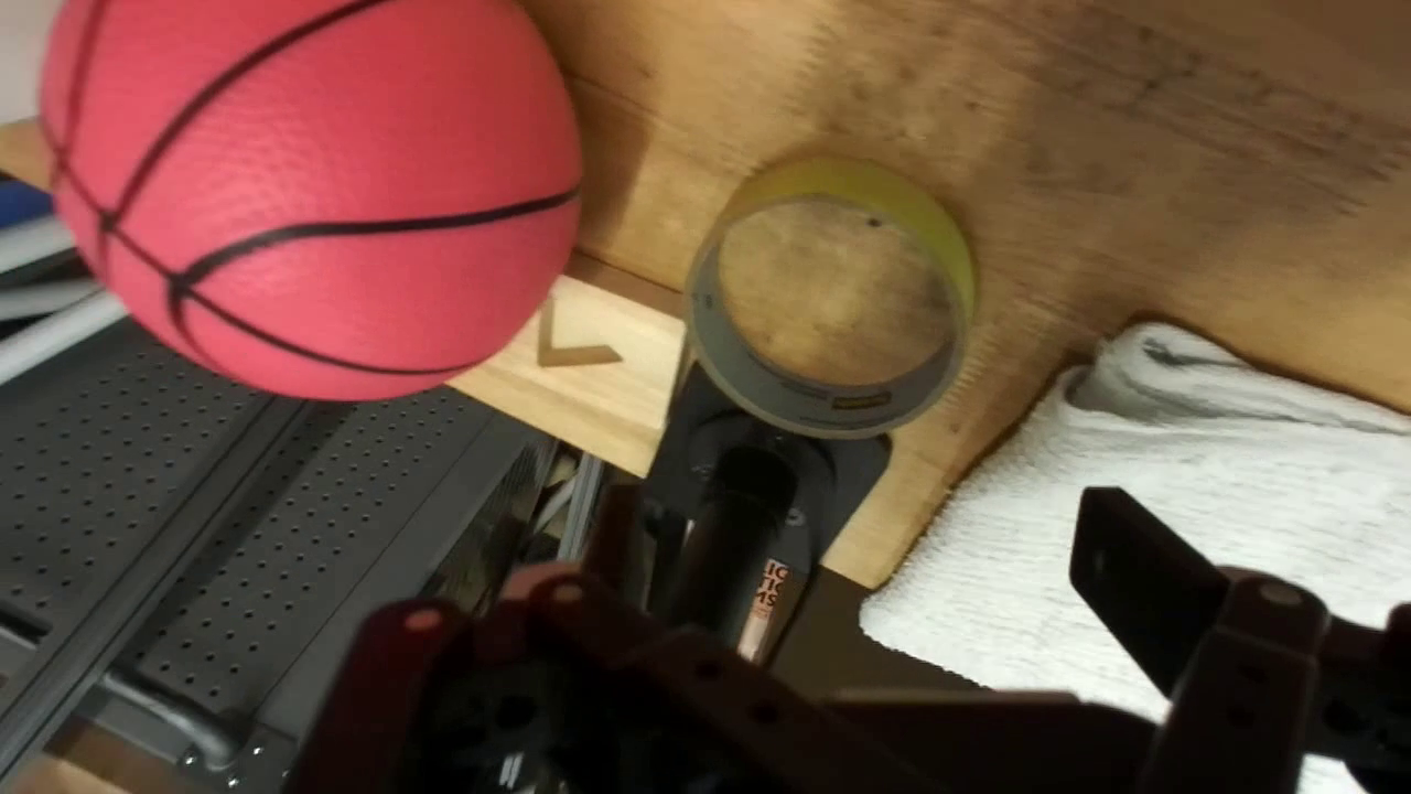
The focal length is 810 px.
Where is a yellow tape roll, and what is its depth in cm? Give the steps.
Position in the image: (820, 409)
Opposite edges: (788, 428), (875, 166)
Size in pixels = sqrt((875 - 788)**2 + (428 - 166)**2) = 276 px
Physical size ~ 8.4 cm
Distance from the camera = focal length * physical size / size in pixels = 810 * 8.4 / 276 = 24.7 cm
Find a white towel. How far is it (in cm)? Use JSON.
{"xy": [1261, 459], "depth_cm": 22.4}
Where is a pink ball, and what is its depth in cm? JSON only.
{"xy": [321, 167], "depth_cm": 15.6}
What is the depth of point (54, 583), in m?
0.739
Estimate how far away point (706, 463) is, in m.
0.294
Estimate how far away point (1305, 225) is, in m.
0.196
